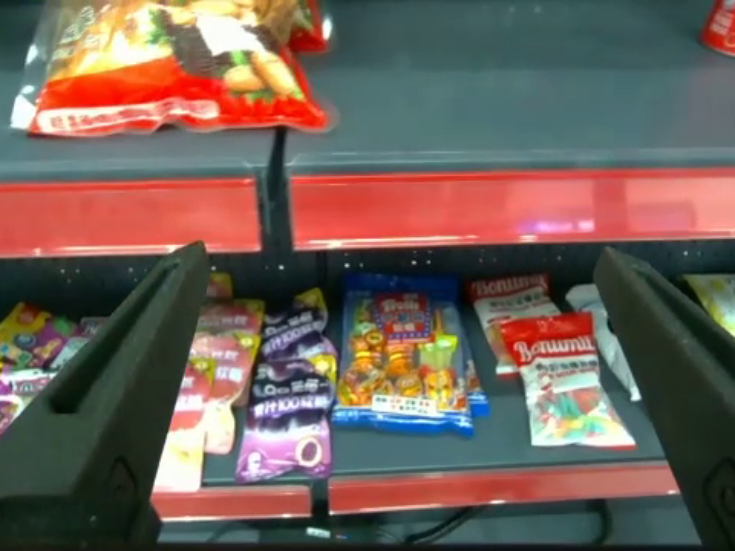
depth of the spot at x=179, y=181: 10 inches
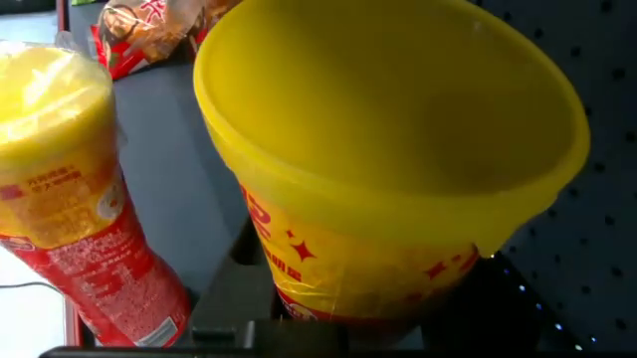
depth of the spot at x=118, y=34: 17 inches
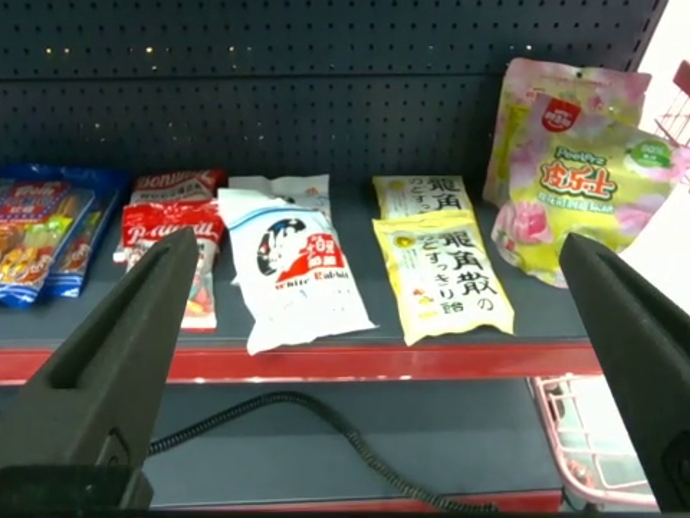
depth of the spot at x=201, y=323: 19 inches
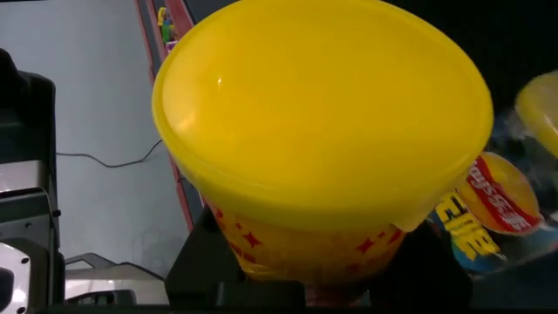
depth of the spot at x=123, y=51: 63 inches
